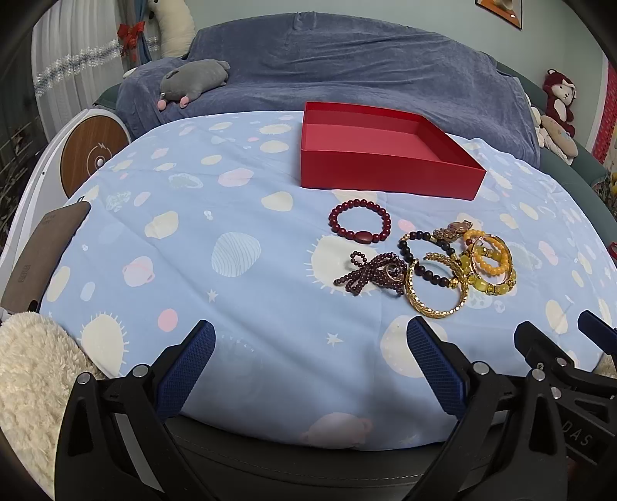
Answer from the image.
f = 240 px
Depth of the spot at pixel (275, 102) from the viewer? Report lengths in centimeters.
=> 82.9 centimeters.
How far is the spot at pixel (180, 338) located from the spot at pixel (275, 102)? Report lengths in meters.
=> 0.958 meters.
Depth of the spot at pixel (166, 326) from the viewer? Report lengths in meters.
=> 0.149 meters.
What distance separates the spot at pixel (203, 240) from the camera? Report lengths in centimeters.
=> 20.9 centimeters.
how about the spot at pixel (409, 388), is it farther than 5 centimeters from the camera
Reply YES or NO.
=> YES.
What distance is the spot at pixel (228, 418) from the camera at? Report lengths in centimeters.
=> 11.2 centimeters.
